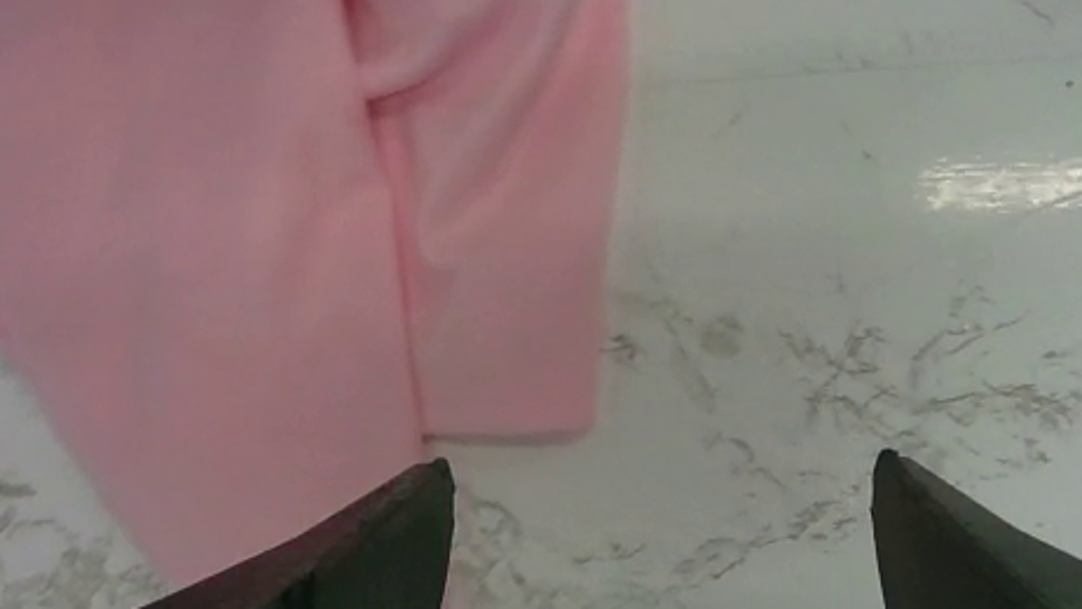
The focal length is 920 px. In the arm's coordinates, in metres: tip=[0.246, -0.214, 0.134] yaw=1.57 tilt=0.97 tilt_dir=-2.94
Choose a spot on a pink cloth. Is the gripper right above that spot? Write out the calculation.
Pink cloth: at (268, 94)
Spot straight below the gripper: (784, 456)
Offset right in the picture ≈ -0.177 m
Offset up in the picture ≈ 0.124 m
Picture right, in the arm's axes = (cos(yaw), sin(yaw)) = (cos(1.57), sin(1.57)) = (0.001, 1.000)
Picture up, in the arm's axes = (-sin(yaw), cos(yaw)) = (-1.000, 0.001)
Move = offset right × picture right + offset up × picture up = -0.177 × (0.001, 1.000) + 0.124 × (-1.000, 0.001) = (-0.124, -0.177) m
Goal = tip + move = (0.246, -0.214) + (-0.124, -0.177) = (0.122, -0.391) m
Length of the move = √((-0.124)² + (-0.177)²) = 0.216 m
Lined up (within 0.02 m)? 0.216 ≥ 0.02, so no
